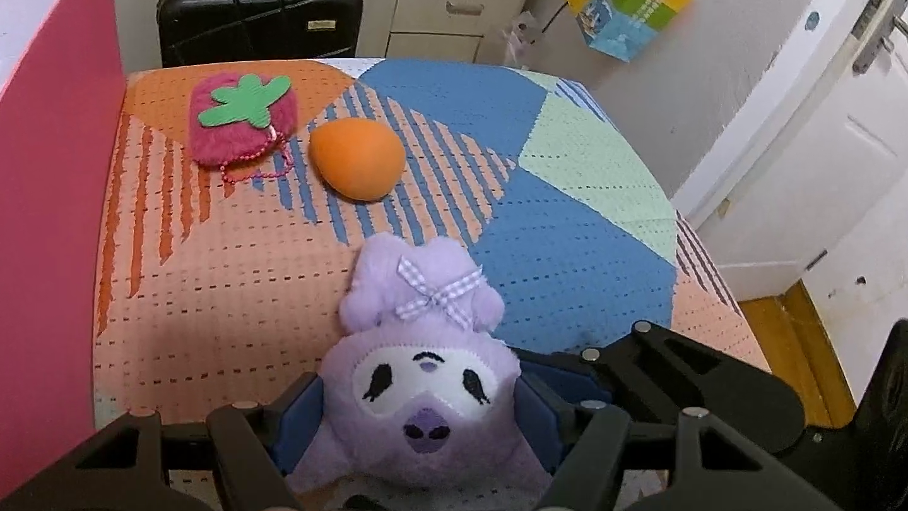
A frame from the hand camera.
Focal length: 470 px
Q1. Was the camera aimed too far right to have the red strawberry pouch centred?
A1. yes

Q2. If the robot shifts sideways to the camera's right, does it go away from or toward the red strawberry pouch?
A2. away from

